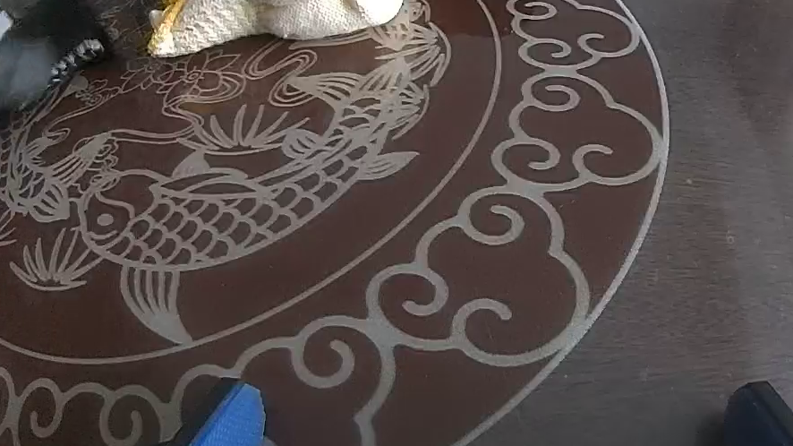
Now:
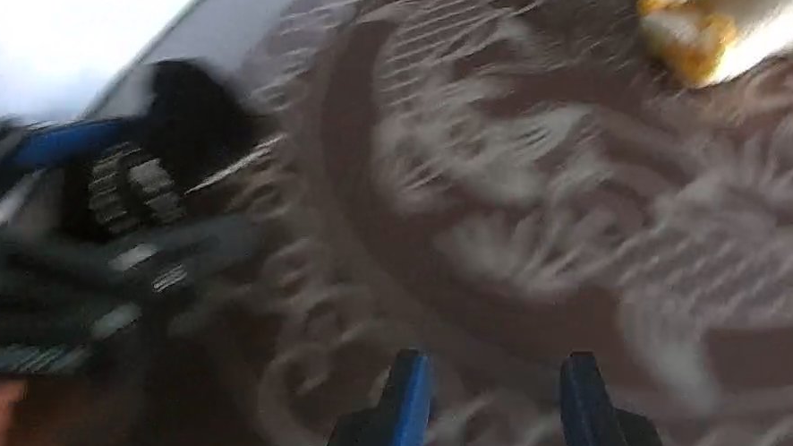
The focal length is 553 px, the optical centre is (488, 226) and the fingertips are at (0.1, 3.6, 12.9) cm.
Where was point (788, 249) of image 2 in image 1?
[262, 189]
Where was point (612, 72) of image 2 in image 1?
[141, 93]
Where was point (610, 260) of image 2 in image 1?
[116, 244]
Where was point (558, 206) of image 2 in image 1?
[83, 216]
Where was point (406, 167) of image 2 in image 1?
out of view
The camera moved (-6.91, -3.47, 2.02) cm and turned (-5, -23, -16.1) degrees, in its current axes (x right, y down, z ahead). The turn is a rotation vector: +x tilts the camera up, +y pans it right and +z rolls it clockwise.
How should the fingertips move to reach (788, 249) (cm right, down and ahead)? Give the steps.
In image 1: (262, 189)
Lens distortion: too large to triangulate
Depth ≈ 12.1 cm
Right of the camera ≈ 7.4 cm
Down from the camera ≈ 0.6 cm
Offset = (right, down, depth) − fingertips = (7.4, 0.6, 12.1) − (0.1, 3.6, 12.9) = (7.3, -3.0, -0.8) cm
Would the fingertips close on that exact spot? no
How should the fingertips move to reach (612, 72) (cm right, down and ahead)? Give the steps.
In image 1: (141, 93)
Lens distortion: too large to triangulate
Depth ≈ 16.3 cm
Right of the camera ≈ 3.8 cm
Down from the camera ≈ -4.8 cm
Offset = (right, down, depth) − fingertips = (3.8, -4.8, 16.3) − (0.1, 3.6, 12.9) = (3.7, -8.4, 3.4) cm
Would the fingertips close on that exact spot? no
